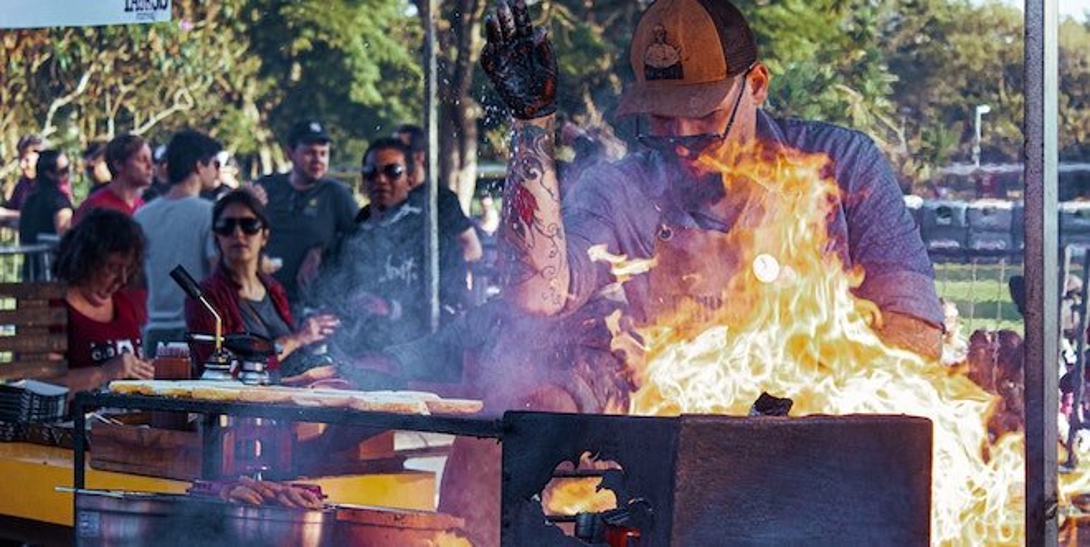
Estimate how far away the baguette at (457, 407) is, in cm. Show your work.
Endpoints: (426, 405), (483, 407)
Actual size ≈ 13.4 cm
Apparent size = sqrt((483 - 426)^2 + (407 - 405)^2) = 57 px
Focal length ≈ 1750 px
Depth = focal length * actual size / apparent size = 1750 * 13.4 / 57 = 411.4 cm
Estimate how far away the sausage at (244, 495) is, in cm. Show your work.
Endpoints: (224, 494), (263, 498)
Actual size ≈ 9.4 cm
Apparent size = sqrt((263 - 224)^2 + (498 - 494)^2) = 39 px
Depth = focal length * actual size / apparent size = 1750 * 9.4 / 39 = 421.8 cm
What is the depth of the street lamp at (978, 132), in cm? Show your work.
Endpoints: (985, 104), (974, 165)
Actual size ≈ 35.5 cm
Apparent size = sqrt((985 - 974)^2 + (165 - 104)^2) = 62 px
Depth = focal length * actual size / apparent size = 1750 * 35.5 / 62 = 1002.0 cm
